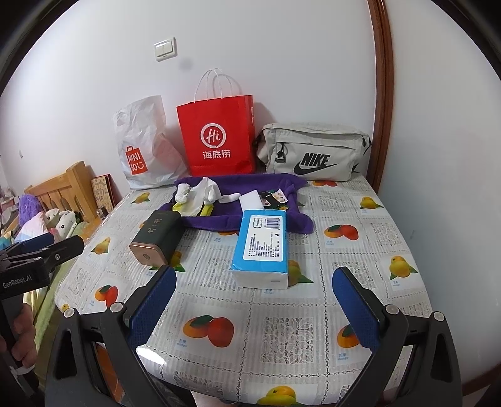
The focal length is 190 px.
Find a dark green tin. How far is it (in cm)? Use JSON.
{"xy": [158, 239], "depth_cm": 34.6}
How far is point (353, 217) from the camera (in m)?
0.45
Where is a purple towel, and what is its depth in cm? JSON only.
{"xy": [232, 219], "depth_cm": 42.7}
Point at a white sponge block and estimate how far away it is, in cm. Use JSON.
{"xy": [252, 200], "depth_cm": 46.5}
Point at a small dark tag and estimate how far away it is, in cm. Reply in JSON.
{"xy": [276, 198], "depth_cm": 49.9}
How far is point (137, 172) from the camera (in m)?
0.58
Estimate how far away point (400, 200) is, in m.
0.55
